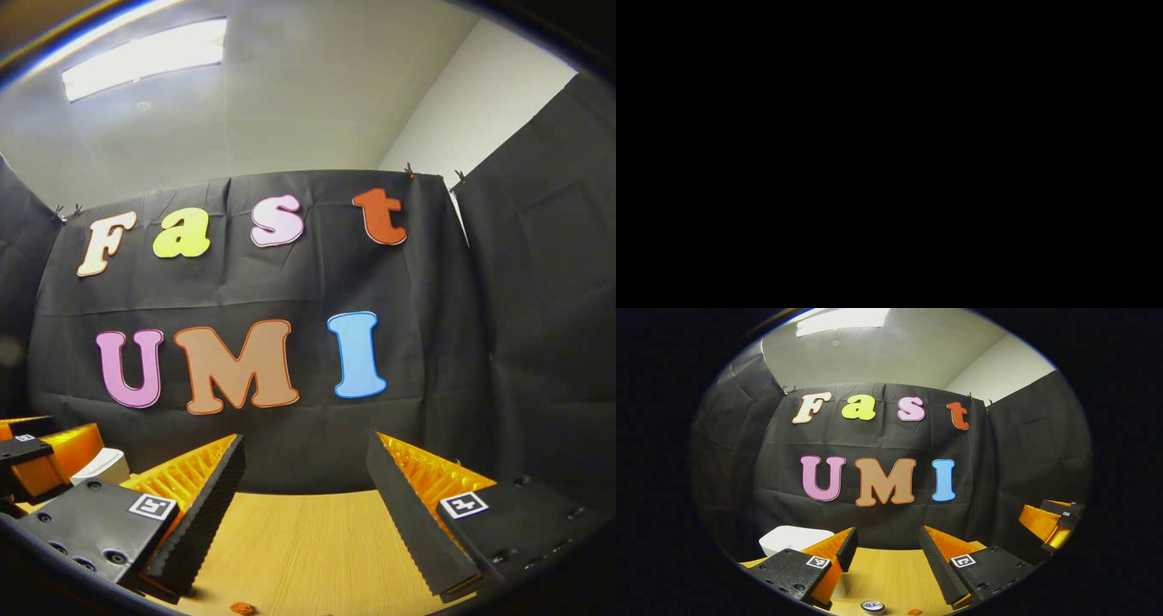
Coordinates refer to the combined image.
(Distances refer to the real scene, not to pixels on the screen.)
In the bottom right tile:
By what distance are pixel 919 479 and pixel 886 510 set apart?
27.6 cm

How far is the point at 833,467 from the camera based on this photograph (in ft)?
2.370

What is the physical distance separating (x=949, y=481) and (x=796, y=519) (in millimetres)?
987

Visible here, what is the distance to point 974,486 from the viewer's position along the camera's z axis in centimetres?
66.2

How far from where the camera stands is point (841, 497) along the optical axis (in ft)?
2.309

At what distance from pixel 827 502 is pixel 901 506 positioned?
43.4 cm

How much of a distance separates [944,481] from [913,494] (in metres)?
0.203

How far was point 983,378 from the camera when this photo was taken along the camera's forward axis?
2.751 feet

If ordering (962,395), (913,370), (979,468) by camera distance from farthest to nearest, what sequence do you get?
(913,370) → (962,395) → (979,468)

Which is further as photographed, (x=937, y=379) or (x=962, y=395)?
(x=937, y=379)

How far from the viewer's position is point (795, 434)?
744mm

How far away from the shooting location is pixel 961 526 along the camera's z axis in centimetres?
64.2

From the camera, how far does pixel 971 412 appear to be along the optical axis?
757 millimetres

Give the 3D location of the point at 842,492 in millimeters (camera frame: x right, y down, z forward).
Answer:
(-264, 184, 708)

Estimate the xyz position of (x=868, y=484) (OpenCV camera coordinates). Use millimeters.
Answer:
(-112, 126, 720)

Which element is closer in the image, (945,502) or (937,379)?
(945,502)

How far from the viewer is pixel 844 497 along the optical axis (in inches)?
27.77

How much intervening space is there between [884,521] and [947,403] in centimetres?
97.2

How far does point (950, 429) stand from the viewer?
75.5 centimetres

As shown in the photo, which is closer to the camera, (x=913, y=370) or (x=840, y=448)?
(x=840, y=448)

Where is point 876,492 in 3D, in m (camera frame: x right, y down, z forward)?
(-0.069, 0.180, 0.721)

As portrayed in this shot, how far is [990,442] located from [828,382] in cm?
224.9

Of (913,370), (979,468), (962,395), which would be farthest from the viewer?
(913,370)
